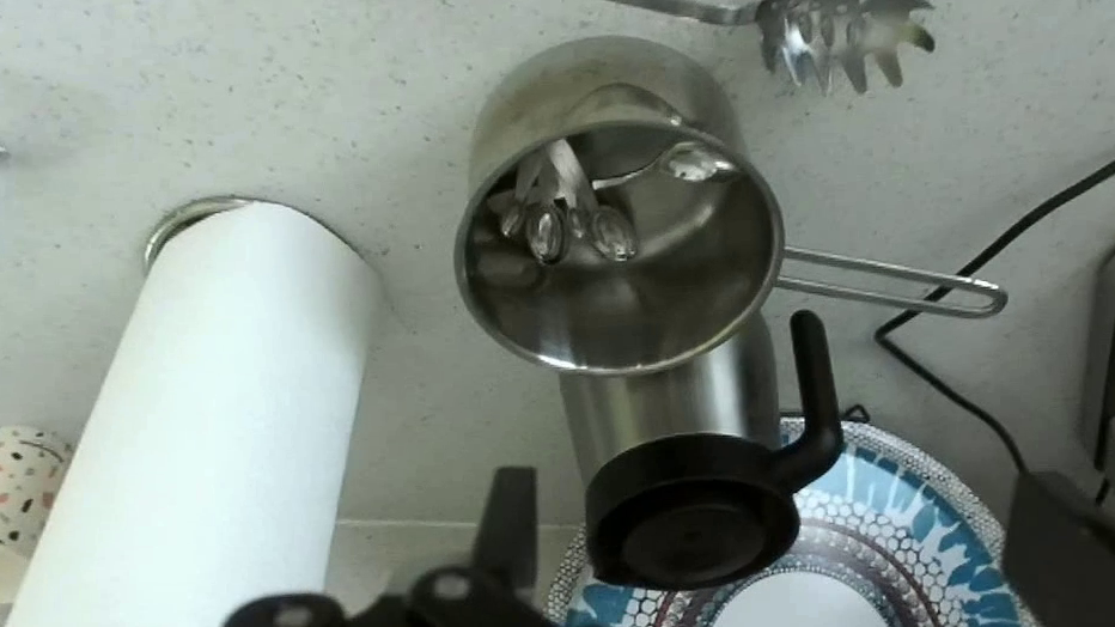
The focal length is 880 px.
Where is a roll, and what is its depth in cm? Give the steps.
Pixel: (215, 415)
Opposite edges: (81, 436), (331, 536)
Apparent size = √((331 − 81)² + (536 − 436)²) = 269 px
Physical size ≈ 13.3 cm
Distance from the camera = focal length × physical size / apparent size = 880 × 13.3 / 269 = 43.5 cm
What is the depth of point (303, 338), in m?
0.492
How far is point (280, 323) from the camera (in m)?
0.484
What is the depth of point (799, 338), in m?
0.542
